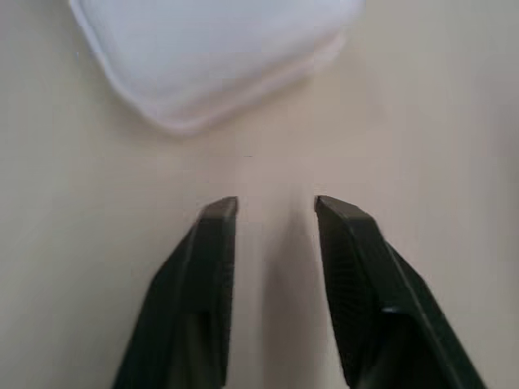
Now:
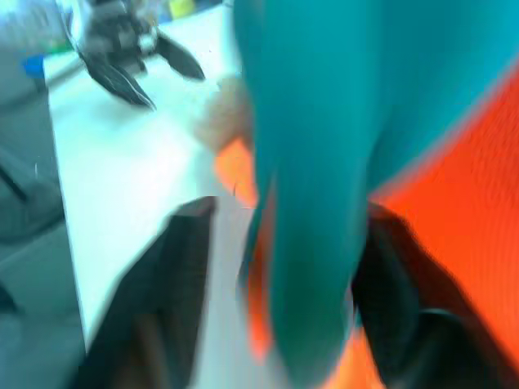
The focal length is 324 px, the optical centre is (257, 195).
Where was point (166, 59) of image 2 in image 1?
out of view
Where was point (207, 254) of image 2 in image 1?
on the gripper
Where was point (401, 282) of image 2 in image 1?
on the gripper
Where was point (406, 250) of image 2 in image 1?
on the gripper
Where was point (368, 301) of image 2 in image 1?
on the gripper
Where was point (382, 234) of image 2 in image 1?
moved
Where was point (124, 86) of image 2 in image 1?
out of view
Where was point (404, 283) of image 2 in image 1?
on the gripper
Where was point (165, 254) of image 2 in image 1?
on the gripper
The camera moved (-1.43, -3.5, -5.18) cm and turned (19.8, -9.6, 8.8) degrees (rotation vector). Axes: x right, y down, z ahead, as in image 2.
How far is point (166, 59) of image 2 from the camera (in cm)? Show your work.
In image 1: out of view, so can't triangulate
Depth: about 32.5 cm
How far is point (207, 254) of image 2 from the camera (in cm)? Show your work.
In image 1: it moves with the camera, so can't triangulate
Depth: about 8.0 cm
